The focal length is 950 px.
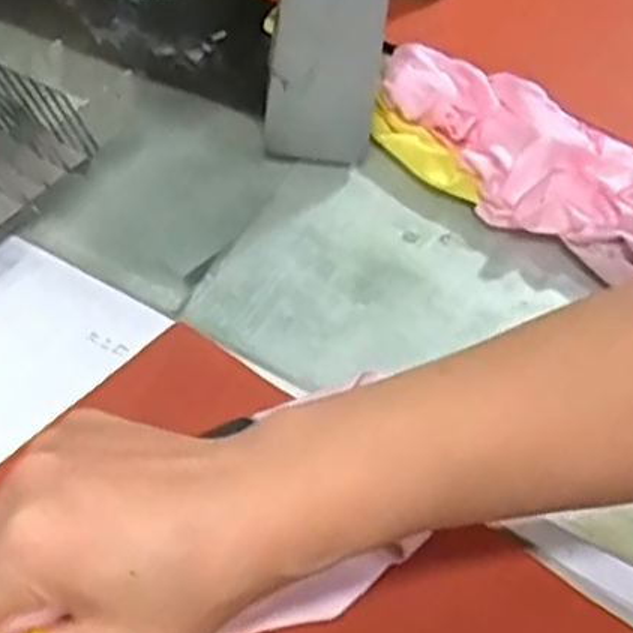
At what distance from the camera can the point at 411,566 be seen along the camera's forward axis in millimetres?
332

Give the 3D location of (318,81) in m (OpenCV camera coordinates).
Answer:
(0.001, -0.114, 0.460)

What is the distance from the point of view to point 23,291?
40.7 cm

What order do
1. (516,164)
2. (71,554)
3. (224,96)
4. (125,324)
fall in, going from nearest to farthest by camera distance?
(71,554) → (125,324) → (516,164) → (224,96)

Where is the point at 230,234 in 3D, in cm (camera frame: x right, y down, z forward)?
(-4.2, -4.0, 46.1)

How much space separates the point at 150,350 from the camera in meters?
0.398

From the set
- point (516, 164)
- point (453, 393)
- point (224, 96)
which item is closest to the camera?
point (453, 393)

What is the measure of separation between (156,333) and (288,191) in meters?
0.122

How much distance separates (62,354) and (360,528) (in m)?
0.168

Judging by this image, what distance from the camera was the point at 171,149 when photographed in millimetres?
504

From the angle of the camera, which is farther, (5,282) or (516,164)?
(516,164)

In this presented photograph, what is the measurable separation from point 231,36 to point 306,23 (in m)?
0.141

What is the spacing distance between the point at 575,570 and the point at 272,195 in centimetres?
23.2

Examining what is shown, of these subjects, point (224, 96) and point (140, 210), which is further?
point (224, 96)

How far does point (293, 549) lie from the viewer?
273 mm

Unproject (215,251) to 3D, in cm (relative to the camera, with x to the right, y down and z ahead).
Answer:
(-4.8, -3.1, 45.3)

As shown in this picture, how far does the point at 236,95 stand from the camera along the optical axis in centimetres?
53.8

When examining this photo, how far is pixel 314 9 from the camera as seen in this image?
0.432 metres

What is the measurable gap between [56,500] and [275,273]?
20.9cm

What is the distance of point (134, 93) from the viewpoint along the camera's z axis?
0.527 m

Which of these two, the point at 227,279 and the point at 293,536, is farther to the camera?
the point at 227,279

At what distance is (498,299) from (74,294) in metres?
0.194

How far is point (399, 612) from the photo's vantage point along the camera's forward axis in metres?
0.320
